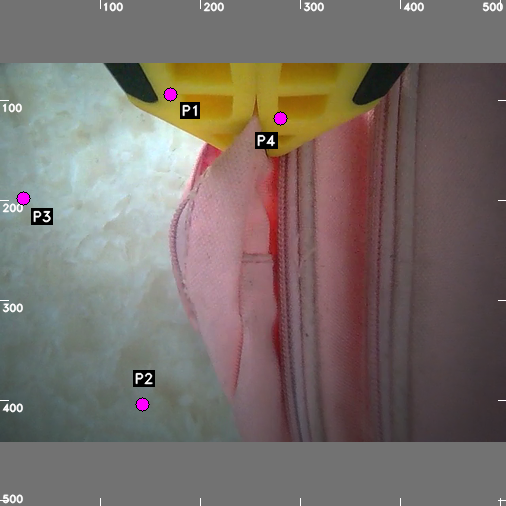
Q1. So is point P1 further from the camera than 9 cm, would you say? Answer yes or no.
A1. No.

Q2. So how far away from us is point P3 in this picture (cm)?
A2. 39.9 cm from the camera.

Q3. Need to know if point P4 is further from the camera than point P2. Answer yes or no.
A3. No.

